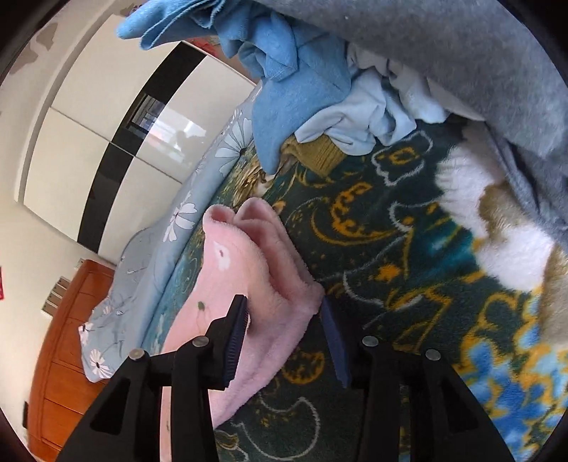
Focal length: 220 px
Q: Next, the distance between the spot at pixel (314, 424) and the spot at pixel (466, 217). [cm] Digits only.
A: 14
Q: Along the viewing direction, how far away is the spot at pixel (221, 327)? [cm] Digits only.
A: 9
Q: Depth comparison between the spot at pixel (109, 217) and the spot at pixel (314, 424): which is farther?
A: spot at pixel (109, 217)
